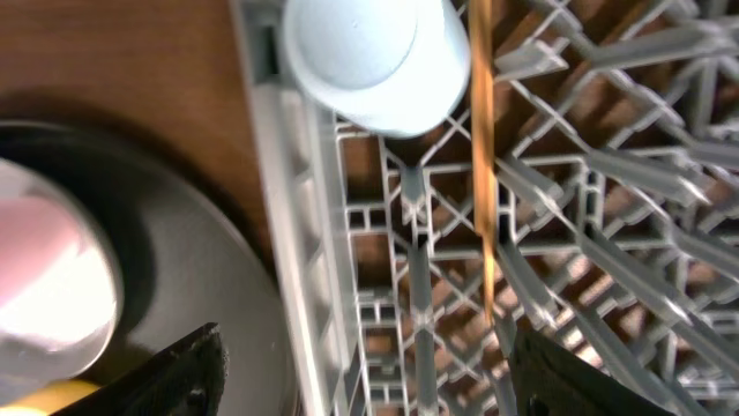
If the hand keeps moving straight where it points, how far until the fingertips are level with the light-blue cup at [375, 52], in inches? 2.6 in.
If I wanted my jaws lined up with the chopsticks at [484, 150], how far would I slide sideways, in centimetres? Right: 6.5 cm.
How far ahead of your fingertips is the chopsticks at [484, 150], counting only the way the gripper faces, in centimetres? 13.2 cm.
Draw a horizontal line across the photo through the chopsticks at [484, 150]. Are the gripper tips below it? Yes.
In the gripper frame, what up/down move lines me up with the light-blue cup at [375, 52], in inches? Up: 2.6 in.
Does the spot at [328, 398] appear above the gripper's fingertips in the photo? No.
